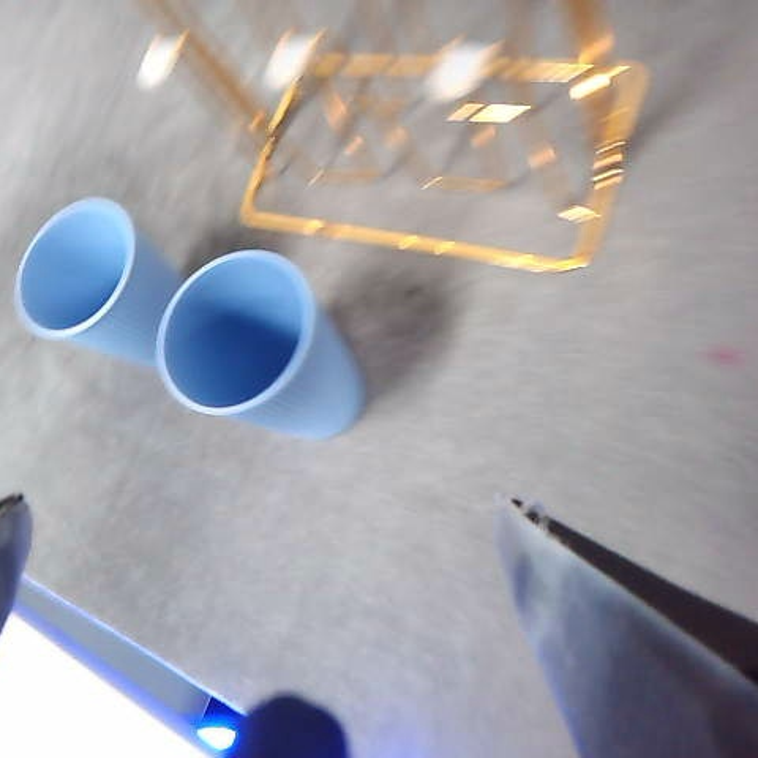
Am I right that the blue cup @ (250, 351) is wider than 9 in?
No

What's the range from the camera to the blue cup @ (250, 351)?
41.3 cm

